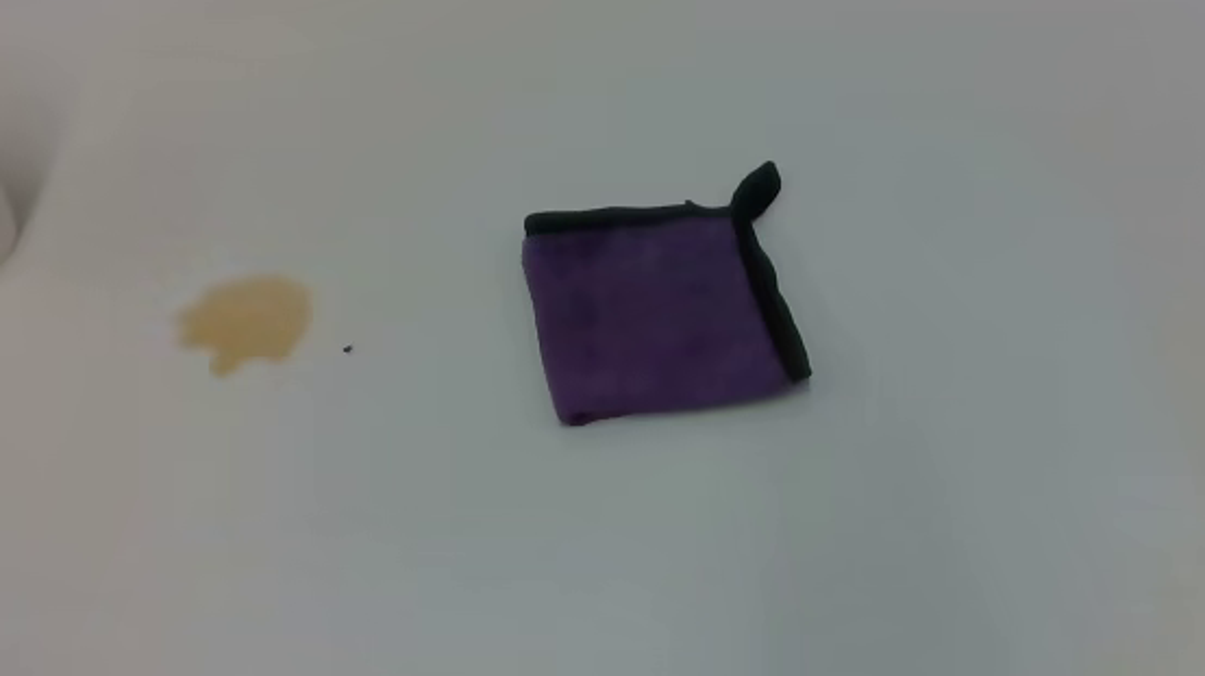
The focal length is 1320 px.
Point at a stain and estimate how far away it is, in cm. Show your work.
Location: (253, 318)
Endpoints: (181, 340), (309, 307)
Span in the image = √((309 - 181)² + (340 - 307)²) = 132 px
Actual span ≈ 5.7 cm
Depth = focal length × actual span / span in the image = 1320 × 5.7 / 132 = 57.0 cm
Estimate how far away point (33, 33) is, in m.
0.692
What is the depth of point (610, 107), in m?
0.666
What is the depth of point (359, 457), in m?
0.556
